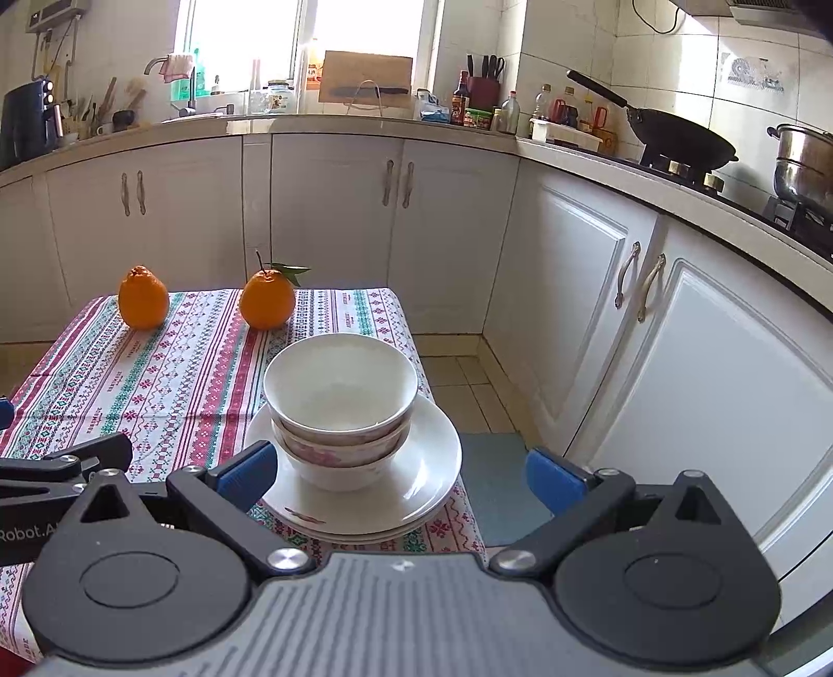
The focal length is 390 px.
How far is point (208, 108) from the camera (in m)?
1.174
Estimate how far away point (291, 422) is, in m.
0.239
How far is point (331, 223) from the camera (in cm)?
112.6
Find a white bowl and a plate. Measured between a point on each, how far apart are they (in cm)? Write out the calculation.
White bowl: at (333, 389), depth ≈ 31.0 cm
Plate: at (420, 478), depth ≈ 32.0 cm
Offset across the image ≈ 10.5 cm
Depth offset = 32.0 - 31.0 = 1.0 cm
Distance = √(offset across the image² + depth offset²) = √(10.5² + 1.0²) = 10.5 cm
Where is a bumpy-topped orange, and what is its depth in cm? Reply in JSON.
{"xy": [143, 297], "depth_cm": 45.1}
